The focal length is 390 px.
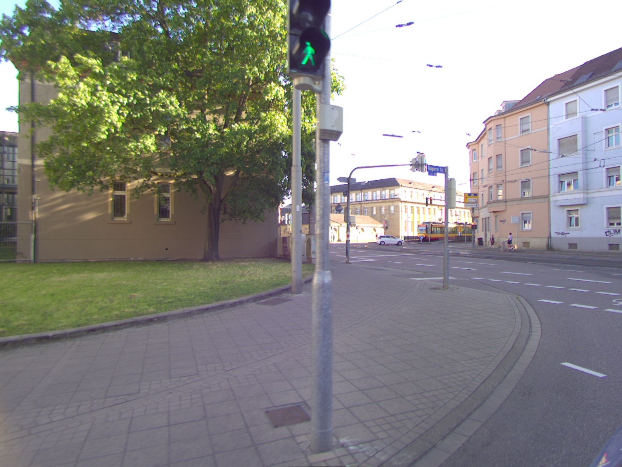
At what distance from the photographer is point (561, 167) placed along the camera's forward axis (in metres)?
36.3

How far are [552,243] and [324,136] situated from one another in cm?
4254

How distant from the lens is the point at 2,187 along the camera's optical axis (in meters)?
29.8

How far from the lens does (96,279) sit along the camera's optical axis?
11.6m

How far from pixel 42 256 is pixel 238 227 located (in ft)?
32.9

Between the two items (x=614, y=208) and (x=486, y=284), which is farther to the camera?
(x=614, y=208)

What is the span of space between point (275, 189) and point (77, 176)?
25.1ft

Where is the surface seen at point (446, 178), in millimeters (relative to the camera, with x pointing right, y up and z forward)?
(3975, 1540, 11131)

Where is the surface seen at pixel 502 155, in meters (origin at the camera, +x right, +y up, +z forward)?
(22.07, 8.63, 43.46)

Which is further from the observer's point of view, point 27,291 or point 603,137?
point 603,137

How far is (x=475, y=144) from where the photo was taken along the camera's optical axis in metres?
55.8

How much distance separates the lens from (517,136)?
41774 millimetres

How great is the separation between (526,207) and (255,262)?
1362 inches

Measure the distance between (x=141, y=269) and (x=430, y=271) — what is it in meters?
11.4

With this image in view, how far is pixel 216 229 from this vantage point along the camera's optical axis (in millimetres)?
19555

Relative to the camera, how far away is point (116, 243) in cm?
2141

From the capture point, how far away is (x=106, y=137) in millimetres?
14086

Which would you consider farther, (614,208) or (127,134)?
(614,208)

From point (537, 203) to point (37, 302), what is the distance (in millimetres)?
43071

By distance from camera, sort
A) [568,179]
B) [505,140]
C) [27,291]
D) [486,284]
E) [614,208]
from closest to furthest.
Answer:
[27,291], [486,284], [614,208], [568,179], [505,140]

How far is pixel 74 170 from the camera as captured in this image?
43.7 feet

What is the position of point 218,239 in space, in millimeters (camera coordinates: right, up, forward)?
(-5483, -331, 23269)

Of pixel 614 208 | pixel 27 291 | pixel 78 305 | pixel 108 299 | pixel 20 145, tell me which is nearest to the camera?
pixel 78 305
